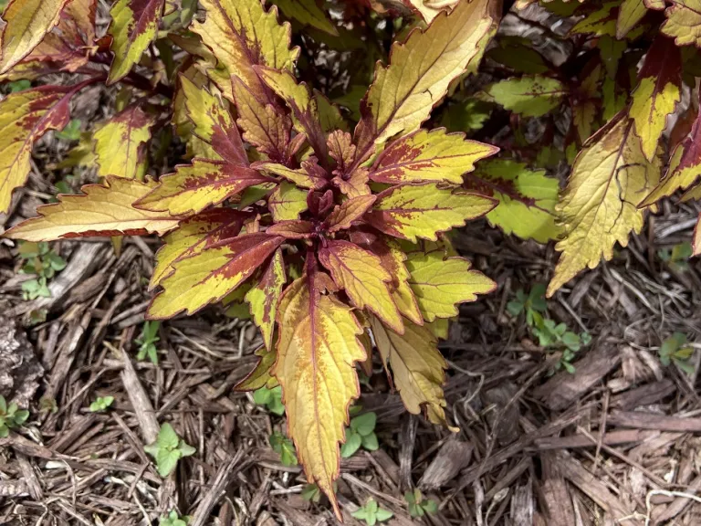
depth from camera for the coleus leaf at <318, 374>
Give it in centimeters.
I'd estimate 34.8 cm.
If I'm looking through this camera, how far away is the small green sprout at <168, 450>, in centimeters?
45.9 cm from the camera.
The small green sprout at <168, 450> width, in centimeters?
I'd estimate 2.4 cm.
